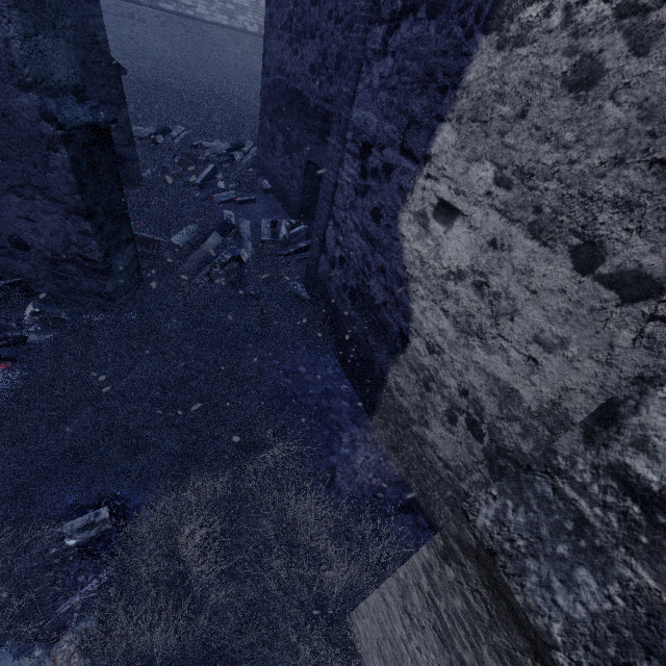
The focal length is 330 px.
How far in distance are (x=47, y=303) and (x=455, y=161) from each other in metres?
4.44

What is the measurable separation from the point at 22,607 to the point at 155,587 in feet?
2.66

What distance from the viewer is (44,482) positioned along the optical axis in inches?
103

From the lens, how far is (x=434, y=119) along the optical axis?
2.52 metres

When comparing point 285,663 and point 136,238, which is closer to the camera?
point 285,663

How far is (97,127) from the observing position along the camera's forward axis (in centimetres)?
304

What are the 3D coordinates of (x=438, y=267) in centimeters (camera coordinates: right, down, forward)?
(84, -52, 264)

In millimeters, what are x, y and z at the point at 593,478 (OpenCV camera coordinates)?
(621, 346, 793)

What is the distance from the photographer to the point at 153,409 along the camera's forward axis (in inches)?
120

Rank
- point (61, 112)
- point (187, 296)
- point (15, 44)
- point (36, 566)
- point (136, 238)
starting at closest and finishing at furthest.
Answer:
point (36, 566), point (15, 44), point (61, 112), point (187, 296), point (136, 238)

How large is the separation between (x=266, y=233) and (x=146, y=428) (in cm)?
377

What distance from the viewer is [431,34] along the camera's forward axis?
246 cm

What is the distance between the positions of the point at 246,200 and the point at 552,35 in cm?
702

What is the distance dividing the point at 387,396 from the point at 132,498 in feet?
8.03

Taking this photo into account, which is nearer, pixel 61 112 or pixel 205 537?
pixel 205 537

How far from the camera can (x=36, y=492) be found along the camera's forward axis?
253 cm

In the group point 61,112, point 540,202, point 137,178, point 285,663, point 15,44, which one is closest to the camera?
point 540,202

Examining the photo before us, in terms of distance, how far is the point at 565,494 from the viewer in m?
0.85

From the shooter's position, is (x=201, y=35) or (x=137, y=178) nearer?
(x=137, y=178)

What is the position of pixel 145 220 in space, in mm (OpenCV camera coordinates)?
(-3157, -1898, 5598)

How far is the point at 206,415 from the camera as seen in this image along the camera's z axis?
330 cm

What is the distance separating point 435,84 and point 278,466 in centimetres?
340

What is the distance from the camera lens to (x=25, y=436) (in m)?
2.71
